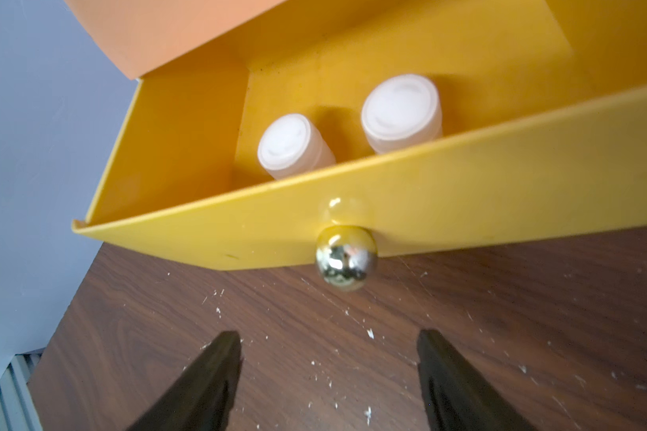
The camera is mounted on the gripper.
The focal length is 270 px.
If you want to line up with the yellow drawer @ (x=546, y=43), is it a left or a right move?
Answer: Right.
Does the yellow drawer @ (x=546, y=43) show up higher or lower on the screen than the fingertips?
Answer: Higher.
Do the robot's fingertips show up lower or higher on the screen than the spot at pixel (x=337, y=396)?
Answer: Higher.
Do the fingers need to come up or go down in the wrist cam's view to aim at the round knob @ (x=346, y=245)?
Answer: Up.
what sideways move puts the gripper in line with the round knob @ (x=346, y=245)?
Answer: 1.0 cm right.
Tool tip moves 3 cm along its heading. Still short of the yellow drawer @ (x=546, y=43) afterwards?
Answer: Yes.
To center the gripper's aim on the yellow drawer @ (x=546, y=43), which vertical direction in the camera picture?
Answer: Up.
